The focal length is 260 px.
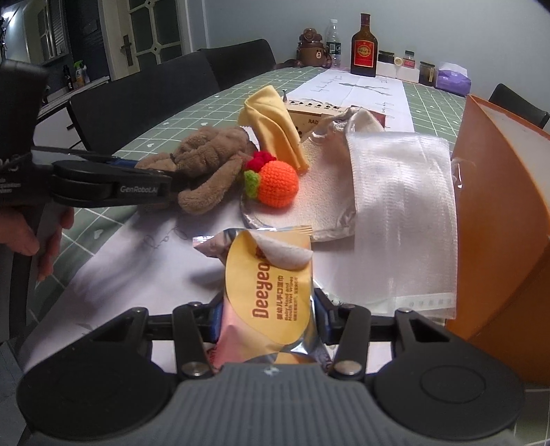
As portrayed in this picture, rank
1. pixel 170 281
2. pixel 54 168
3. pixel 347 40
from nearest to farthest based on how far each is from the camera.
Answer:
1. pixel 54 168
2. pixel 170 281
3. pixel 347 40

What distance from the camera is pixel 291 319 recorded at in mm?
117

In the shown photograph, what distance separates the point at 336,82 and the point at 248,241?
2.438 feet

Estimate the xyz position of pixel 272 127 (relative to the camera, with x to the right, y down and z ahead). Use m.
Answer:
(-0.003, -0.098, 0.255)

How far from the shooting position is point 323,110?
0.265m

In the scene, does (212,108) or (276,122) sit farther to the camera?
(212,108)

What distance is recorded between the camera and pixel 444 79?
2.455 ft

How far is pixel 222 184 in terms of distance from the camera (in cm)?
21.9

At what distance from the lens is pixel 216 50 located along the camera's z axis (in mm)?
660

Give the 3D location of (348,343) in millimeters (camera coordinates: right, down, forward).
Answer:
(22, 35, 69)

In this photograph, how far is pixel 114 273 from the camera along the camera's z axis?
20.3 centimetres

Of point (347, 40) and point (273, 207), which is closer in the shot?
point (273, 207)

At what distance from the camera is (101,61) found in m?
1.345

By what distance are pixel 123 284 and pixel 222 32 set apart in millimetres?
1327

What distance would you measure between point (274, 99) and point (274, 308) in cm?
22.0

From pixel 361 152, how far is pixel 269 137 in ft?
0.335

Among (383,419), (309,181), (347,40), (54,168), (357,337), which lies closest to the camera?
(383,419)

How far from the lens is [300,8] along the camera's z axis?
2.780 ft

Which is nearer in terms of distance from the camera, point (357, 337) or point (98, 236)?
point (357, 337)

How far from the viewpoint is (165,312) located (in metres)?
0.174

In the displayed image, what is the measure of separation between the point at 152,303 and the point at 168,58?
1728 mm

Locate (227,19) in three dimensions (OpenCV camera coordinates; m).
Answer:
(-0.229, -1.005, 0.984)

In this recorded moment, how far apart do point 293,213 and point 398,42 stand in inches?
41.40
